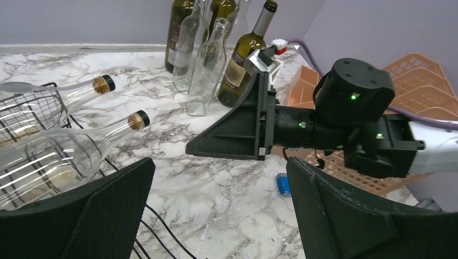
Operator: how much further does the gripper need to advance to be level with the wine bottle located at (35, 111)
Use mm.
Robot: 174
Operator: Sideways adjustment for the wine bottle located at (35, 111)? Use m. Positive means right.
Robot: -0.292
